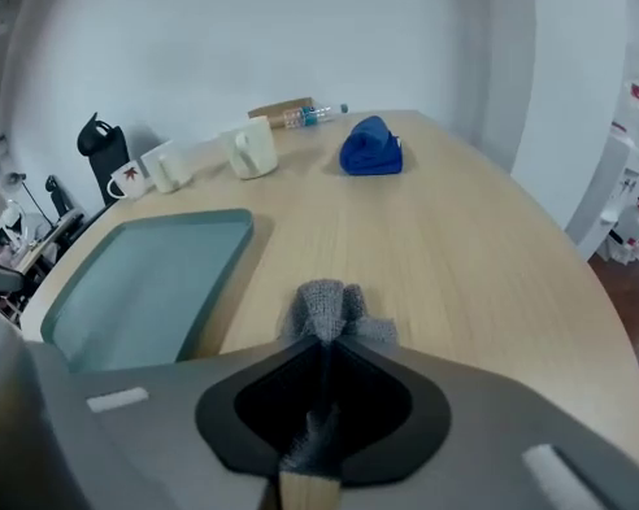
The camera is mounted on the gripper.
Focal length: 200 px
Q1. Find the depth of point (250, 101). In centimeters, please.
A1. 68.3 centimeters

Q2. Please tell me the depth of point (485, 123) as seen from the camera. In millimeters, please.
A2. 563 millimeters

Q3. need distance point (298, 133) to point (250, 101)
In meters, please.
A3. 0.441 meters

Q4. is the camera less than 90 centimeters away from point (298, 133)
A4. Yes

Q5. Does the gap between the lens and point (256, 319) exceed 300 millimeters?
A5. No

